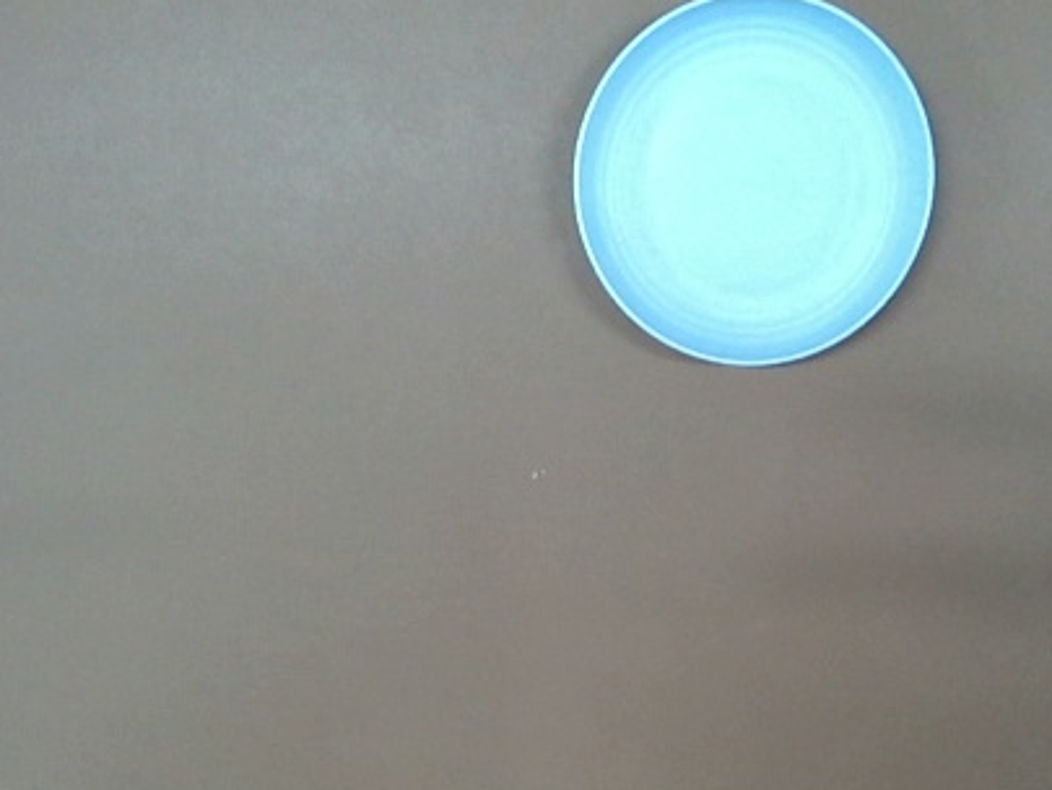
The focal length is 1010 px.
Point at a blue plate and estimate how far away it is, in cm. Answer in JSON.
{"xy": [751, 180], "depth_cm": 57.0}
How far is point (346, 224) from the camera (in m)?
0.588
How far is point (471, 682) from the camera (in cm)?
66.6
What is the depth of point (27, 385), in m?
0.620
